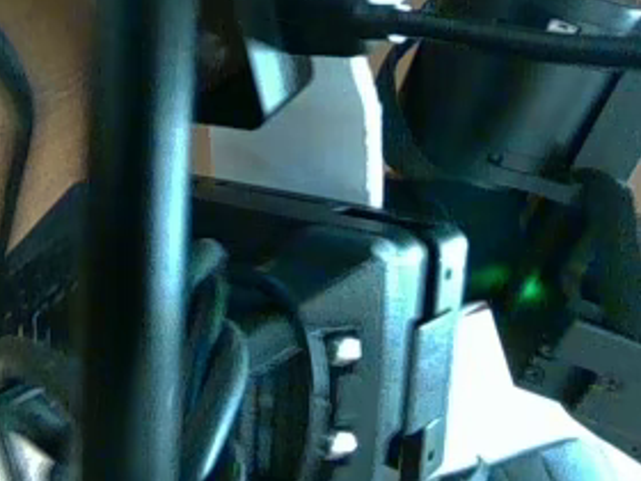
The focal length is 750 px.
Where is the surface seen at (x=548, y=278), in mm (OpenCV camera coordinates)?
(68, 11, 247)

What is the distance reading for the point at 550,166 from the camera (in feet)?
0.774

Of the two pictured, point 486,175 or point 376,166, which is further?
point 486,175

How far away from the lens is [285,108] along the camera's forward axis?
0.634 feet

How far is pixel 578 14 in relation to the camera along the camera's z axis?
0.211 m

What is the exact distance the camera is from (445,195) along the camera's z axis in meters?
0.238

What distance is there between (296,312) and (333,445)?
3.2 cm

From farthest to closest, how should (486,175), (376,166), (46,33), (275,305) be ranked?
(46,33), (486,175), (376,166), (275,305)

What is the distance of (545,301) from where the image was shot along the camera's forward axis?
24.6 cm

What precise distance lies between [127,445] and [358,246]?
104 mm

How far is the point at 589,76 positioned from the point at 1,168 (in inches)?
17.03

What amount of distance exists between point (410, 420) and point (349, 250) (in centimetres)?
4.7

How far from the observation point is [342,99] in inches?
7.36

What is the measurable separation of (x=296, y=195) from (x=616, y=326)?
112 mm

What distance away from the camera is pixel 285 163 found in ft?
0.651

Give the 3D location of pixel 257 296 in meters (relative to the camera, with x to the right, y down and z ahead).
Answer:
(-0.013, 0.011, 0.150)

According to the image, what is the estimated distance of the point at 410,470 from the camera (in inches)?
7.18

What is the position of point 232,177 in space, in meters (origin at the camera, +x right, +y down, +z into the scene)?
(-0.025, -0.018, 0.208)

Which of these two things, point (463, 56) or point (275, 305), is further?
point (463, 56)

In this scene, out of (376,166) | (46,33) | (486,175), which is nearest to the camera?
(376,166)

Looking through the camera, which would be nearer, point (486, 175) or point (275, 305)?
point (275, 305)

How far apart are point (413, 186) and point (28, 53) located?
508 millimetres

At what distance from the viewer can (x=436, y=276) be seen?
173 mm
